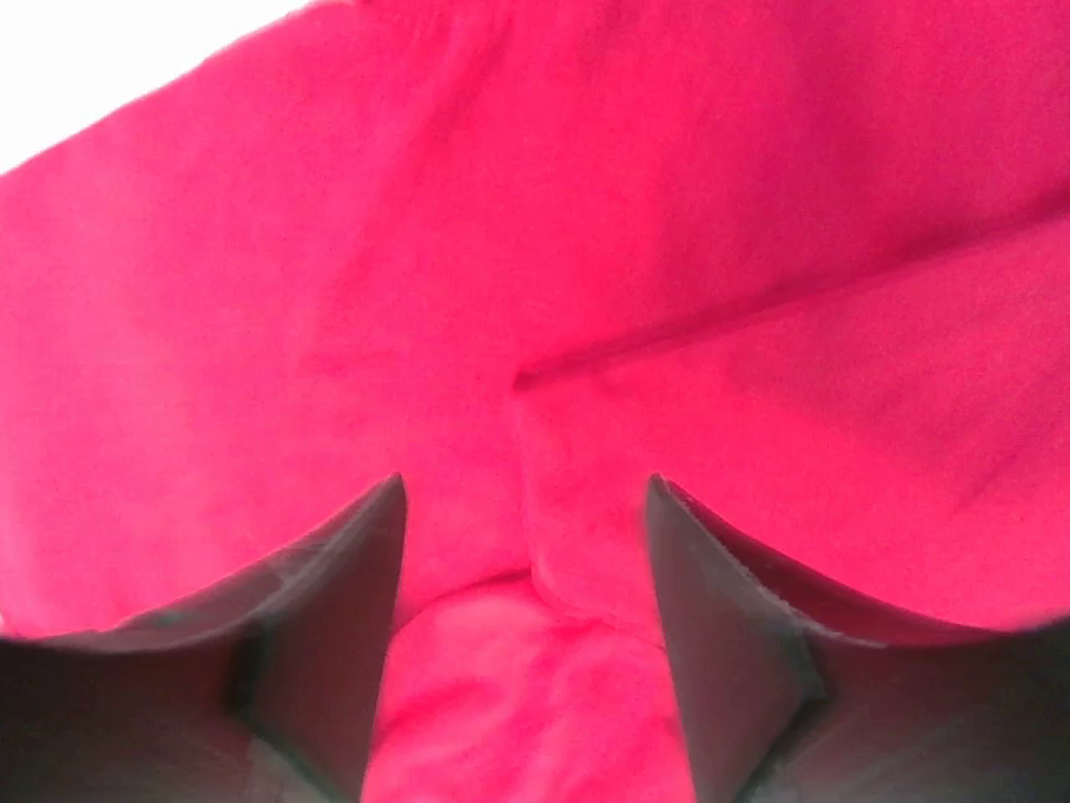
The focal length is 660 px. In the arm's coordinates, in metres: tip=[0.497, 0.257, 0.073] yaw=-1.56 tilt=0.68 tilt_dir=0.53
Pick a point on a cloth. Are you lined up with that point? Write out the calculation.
Cloth: at (525, 258)
Going straight down, the gripper lands at: (590, 427)
Offset right in the image ≈ -0.019 m
Offset up in the image ≈ 0.049 m
Image right, in the arm's axes = (cos(yaw), sin(yaw)) = (cos(-1.56), sin(-1.56)) = (0.011, -1.000)
Image up, in the arm's axes = (-sin(yaw), cos(yaw)) = (1.000, 0.011)
Move = offset right × image right + offset up × image up = -0.019 × (0.011, -1.000) + 0.049 × (1.000, 0.011) = (0.049, 0.020) m
Goal = tip + move = (0.497, 0.257) + (0.049, 0.020) = (0.546, 0.277) m
Distance to move = √(0.049² + 0.020²) = 0.053 m
Lined up (within 0.02 m)? 0.053 ≥ 0.02, so no
